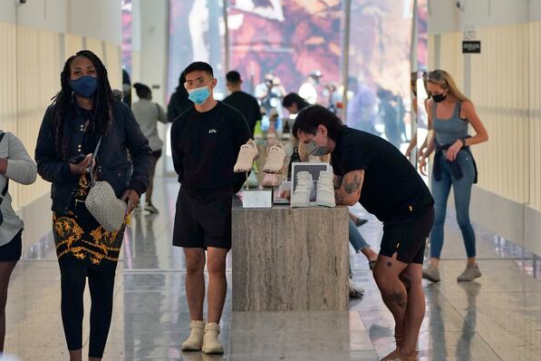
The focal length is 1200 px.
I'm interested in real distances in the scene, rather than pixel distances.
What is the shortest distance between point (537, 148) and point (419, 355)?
3910 mm

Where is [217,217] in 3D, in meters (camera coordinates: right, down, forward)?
(-0.27, 0.19, 6.14)

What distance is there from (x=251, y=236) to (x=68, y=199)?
825mm

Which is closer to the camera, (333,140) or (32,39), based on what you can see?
(333,140)

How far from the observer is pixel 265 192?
5439mm

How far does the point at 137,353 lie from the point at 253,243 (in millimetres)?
1349

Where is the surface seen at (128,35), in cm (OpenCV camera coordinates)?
(-117, -119, 980)

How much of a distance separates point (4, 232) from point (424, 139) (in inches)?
197

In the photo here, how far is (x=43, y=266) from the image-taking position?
31.0ft

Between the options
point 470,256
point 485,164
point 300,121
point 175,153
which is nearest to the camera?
point 300,121

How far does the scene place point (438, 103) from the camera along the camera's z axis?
8.44 meters

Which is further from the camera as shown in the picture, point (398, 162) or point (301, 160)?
point (301, 160)

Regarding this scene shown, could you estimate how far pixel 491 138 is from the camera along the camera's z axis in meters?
10.5

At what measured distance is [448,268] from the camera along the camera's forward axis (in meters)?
9.16

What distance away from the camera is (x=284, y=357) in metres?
4.29

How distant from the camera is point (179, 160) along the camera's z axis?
6267mm

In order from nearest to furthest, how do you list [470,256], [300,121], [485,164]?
[300,121]
[470,256]
[485,164]

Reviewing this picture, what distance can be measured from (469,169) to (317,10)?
14.4 metres

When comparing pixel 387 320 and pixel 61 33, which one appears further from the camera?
pixel 61 33

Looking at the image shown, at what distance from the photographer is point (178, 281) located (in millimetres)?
8751

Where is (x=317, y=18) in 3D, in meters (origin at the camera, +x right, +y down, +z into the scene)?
(0.88, -3.03, 22.45)

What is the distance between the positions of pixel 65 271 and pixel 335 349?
1449 millimetres

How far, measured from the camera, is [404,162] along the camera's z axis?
550 centimetres
